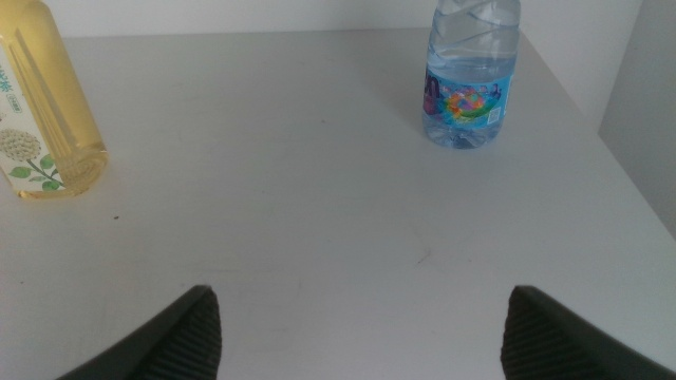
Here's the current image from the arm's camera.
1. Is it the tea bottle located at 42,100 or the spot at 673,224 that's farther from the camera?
the spot at 673,224
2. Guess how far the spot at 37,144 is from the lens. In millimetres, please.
326 mm
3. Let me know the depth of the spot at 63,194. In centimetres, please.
35.6 cm
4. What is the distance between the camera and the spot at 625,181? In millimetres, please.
356 mm
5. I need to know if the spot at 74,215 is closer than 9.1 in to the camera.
no
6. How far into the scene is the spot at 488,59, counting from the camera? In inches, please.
13.3 in
